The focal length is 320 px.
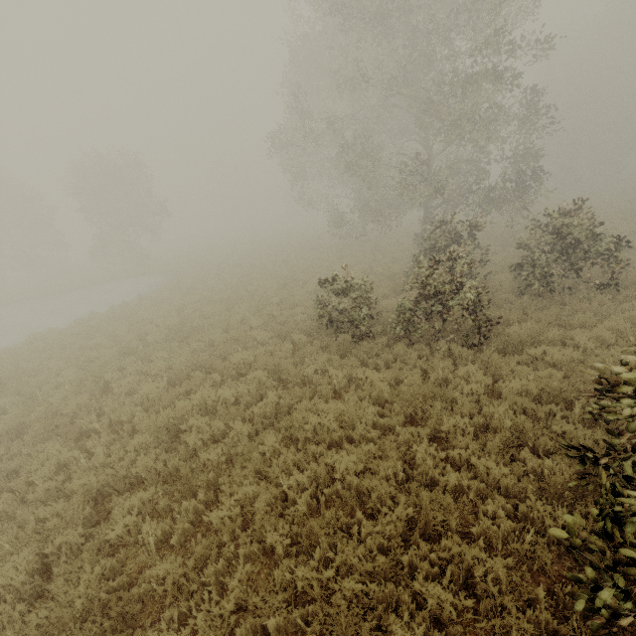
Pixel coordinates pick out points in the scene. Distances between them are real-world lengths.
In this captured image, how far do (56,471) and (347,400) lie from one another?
6590 millimetres

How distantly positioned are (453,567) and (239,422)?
4370 millimetres

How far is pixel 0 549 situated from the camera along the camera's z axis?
18.0 feet

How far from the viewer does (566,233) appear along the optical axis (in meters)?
10.2

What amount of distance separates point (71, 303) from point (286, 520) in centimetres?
2741

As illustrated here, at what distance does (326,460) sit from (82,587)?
3651 mm

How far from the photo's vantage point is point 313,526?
4.63 metres

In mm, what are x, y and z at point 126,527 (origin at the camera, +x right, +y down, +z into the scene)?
(-3076, 3364, 5113)

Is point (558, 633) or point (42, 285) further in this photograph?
point (42, 285)

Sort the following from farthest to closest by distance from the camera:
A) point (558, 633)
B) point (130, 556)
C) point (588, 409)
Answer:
point (588, 409)
point (130, 556)
point (558, 633)

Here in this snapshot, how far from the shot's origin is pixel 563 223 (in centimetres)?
986

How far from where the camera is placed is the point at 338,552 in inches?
170

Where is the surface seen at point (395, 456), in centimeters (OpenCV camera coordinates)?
(130, 233, 535)

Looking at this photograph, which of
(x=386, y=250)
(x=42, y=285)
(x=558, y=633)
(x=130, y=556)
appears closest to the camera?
(x=558, y=633)

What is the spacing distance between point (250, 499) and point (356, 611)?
2423 millimetres

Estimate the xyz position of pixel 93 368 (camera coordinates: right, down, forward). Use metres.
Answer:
(-7.16, 1.60, 10.16)

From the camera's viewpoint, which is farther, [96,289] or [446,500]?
[96,289]

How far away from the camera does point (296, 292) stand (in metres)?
15.6

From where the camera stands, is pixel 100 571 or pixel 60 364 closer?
pixel 100 571

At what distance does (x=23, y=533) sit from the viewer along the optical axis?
5.42 m
